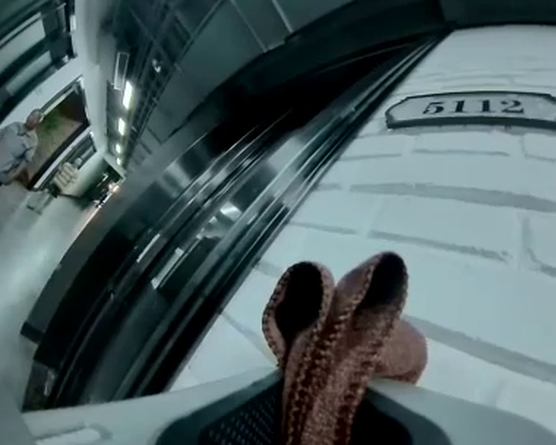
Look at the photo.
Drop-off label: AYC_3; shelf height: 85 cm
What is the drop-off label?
The drop-off label is AYC_3.
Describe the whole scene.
The view is tilted, with a white brick wall on the right carrying a plate that reads 5112 and a dark-framed doorway or window beside it. On the left, a long corridor with ceiling lights stretches away, and a person is visible near the edge. In the foreground, a brownish-red folded cloth is held at the gripper.
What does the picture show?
A gripper holds a folded brownish-red cloth in front of a white brick wall with a number plate, with a corridor off to the left.
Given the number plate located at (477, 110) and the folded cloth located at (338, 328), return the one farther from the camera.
the number plate
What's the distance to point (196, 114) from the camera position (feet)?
7.9 feet
